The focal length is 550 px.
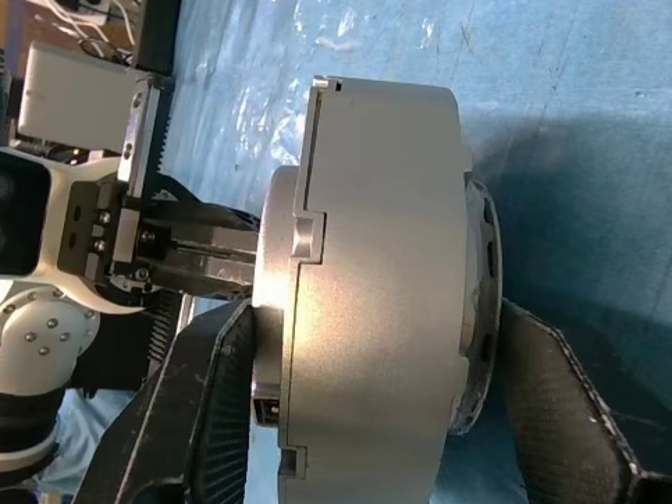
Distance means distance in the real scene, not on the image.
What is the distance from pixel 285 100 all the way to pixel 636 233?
0.206 m

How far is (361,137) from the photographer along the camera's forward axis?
9.7 cm

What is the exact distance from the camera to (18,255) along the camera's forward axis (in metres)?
0.180

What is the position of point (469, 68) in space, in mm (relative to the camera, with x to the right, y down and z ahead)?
(35, -48, 148)

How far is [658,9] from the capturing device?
0.337 ft

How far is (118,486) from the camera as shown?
0.059 meters

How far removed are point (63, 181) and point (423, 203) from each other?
0.492 feet

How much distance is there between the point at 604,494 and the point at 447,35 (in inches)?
5.19

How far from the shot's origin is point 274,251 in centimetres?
9.6

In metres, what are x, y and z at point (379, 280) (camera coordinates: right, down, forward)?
(0.007, 0.005, 0.085)

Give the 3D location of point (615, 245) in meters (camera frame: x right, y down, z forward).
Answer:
(0.050, -0.001, 0.100)

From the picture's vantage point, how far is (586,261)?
105 millimetres

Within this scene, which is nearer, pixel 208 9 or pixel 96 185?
pixel 96 185

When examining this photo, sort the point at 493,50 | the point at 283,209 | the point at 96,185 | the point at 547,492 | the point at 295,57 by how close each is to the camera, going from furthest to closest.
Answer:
the point at 295,57 > the point at 96,185 > the point at 493,50 > the point at 283,209 > the point at 547,492

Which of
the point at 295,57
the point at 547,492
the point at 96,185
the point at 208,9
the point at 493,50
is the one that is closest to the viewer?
the point at 547,492

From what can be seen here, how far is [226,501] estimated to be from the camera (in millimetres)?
72

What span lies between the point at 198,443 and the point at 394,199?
48mm

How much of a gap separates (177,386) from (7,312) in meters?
0.225

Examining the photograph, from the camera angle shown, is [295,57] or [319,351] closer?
[319,351]

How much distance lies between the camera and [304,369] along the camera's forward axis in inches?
3.32

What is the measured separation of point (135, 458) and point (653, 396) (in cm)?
6.5

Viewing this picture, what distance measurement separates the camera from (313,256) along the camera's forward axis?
0.087 metres

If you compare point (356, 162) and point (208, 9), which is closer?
point (356, 162)
